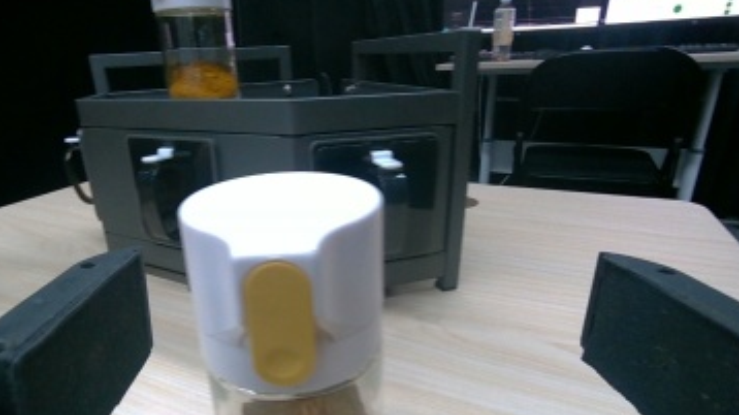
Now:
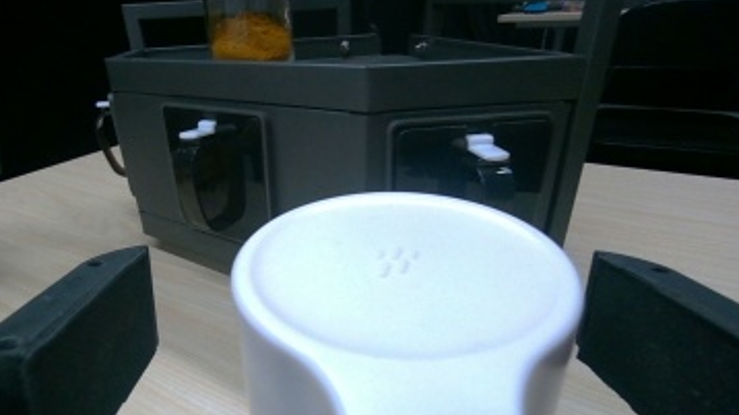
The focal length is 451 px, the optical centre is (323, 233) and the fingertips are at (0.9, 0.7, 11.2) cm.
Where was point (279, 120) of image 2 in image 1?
[225, 144]
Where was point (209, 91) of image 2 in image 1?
[166, 123]
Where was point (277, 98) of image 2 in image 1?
[222, 126]
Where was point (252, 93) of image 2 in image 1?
[202, 124]
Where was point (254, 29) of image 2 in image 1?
[206, 75]
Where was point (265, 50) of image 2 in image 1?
[215, 91]
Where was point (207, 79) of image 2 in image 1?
[164, 114]
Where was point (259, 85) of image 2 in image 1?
[207, 117]
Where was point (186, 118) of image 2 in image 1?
[148, 146]
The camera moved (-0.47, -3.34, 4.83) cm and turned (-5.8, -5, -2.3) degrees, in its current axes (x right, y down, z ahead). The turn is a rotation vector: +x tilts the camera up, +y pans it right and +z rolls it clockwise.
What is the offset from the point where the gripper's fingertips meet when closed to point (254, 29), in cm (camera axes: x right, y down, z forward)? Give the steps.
Match in image 1: (206, 75)
Lens distortion: small
Without the rotation = (206, 75) rotated by (5.8, 5, 2.3) degrees = (251, 21)
Parallax in y = 21 - 29 = -8 px, too small to triangulate
Depth ≈ 30.4 cm
Right of the camera = (x - centre x) × depth / focal length = (254 - 323) × 30.4 / 451 = -4.7 cm
Down from the camera = (y - centre y) × depth / focal length = (29 - 233) × 30.4 / 451 = -13.8 cm
Offset = (right, down, depth) - fingertips = (-4.7, -13.8, 30.4) - (0.9, 0.7, 11.2) = (-5.6, -14.5, 19.2) cm
Between the fingers? no
